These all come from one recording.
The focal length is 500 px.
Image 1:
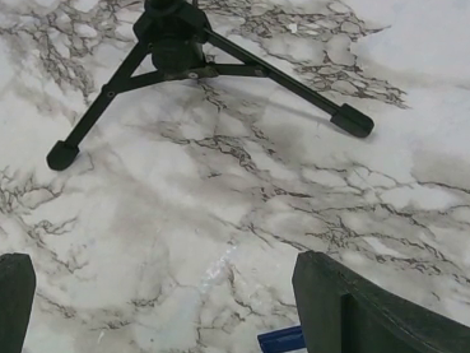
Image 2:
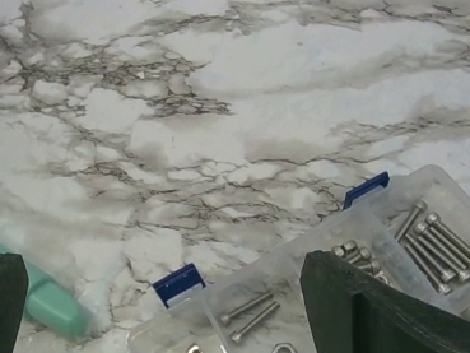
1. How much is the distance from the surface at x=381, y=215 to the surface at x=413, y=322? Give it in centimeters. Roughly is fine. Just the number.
23
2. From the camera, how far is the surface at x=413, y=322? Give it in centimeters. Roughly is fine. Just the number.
9
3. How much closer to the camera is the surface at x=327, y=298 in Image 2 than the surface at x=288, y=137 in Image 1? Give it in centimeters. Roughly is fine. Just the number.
17
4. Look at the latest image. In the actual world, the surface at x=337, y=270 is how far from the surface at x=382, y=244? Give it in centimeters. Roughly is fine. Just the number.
17
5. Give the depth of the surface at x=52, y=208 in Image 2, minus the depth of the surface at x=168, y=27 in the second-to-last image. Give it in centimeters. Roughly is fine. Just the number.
9
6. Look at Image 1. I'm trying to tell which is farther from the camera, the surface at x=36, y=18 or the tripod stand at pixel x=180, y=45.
surface at x=36, y=18
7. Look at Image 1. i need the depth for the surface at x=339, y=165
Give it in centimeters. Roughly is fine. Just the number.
28
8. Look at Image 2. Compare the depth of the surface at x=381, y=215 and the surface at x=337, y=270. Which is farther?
surface at x=381, y=215
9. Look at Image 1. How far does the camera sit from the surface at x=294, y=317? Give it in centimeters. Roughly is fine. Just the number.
25
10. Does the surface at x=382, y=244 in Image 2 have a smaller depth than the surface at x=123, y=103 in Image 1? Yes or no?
yes
